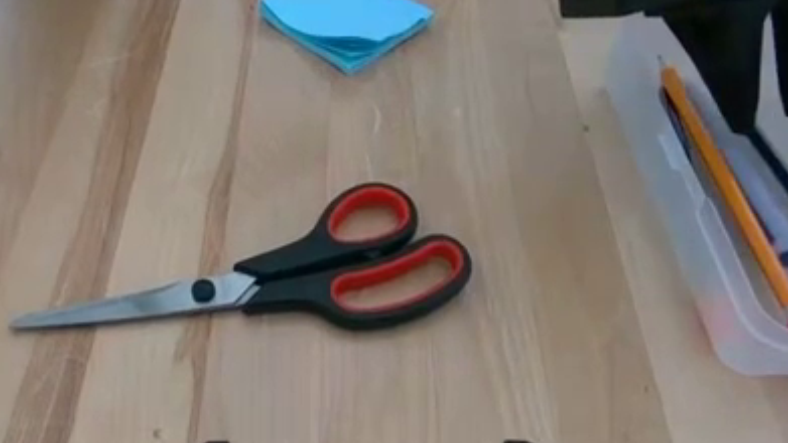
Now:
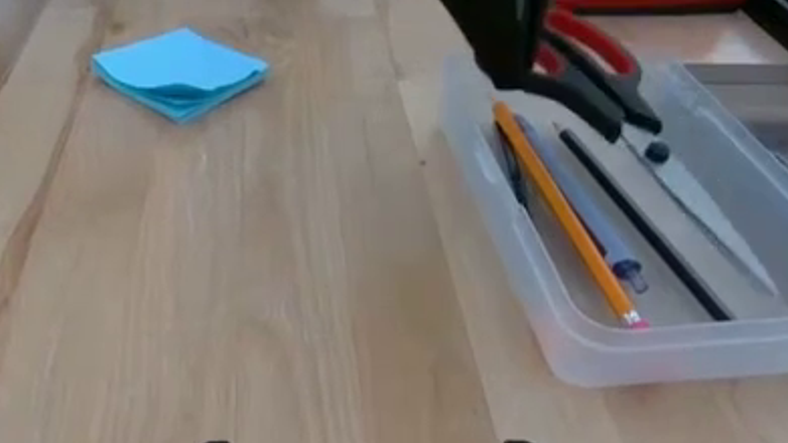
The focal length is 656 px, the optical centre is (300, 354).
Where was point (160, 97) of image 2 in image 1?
[330, 46]
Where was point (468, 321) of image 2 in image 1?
[637, 300]
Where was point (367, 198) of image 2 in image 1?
[537, 165]
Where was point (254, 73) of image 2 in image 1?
[420, 21]
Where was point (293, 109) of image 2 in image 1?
[457, 61]
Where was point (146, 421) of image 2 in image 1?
[358, 382]
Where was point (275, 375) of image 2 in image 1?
[466, 344]
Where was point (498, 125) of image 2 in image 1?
[666, 92]
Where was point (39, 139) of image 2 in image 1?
[219, 87]
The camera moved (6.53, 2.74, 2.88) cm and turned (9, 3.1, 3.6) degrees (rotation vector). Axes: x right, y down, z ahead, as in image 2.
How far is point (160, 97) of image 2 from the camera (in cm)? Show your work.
In image 1: (330, 46)
Lens distortion: small
Corrected for the turn = (330, 46) rotated by (-9, -3.1, -3.6) degrees = (279, 164)
Parallax in x = 279 − 160 = 119 px
Pixels from centre = 279 − 300 = -21 px
Depth = (focal length × move right − pixels from centre × move ahead) ÷ parallax = (656 × 6.53 − (-21) × 2.88) ÷ 119 = (4283.68 − (-60.48)) ÷ 119 = 4344.16 ÷ 119 = 36.5 cm
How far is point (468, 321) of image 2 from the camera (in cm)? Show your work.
In image 1: (637, 300)
Lens distortion: small
Corrected for the turn = (637, 300) rotated by (-9, -3.1, -3.6) degrees = (592, 384)
Parallax in x = 592 − 468 = 124 px
Pixels from centre = 592 − 300 = 292 px
Depth = (focal length × move right − pixels from centre × move ahead) ÷ parallax = (656 × 6.53 − 292 × 2.88) ÷ 124 = (4283.68 − 840.96) ÷ 124 = 3442.72 ÷ 124 = 27.8 cm
